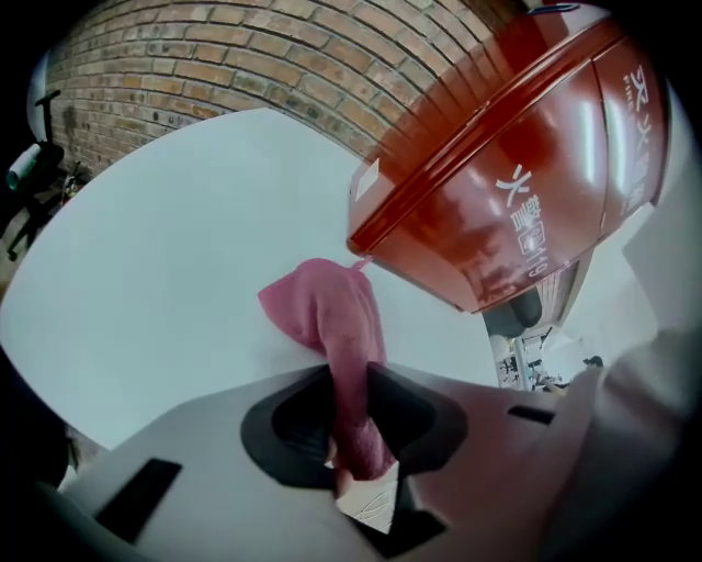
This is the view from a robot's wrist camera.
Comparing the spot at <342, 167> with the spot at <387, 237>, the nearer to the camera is the spot at <387, 237>.
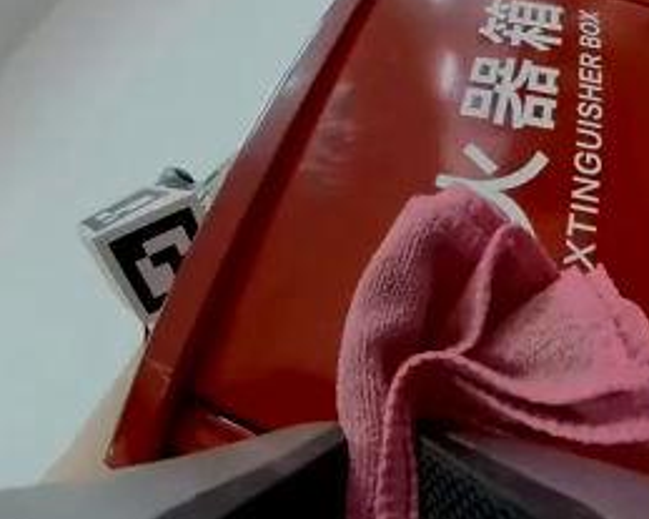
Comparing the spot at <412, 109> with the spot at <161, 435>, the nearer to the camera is the spot at <161, 435>.
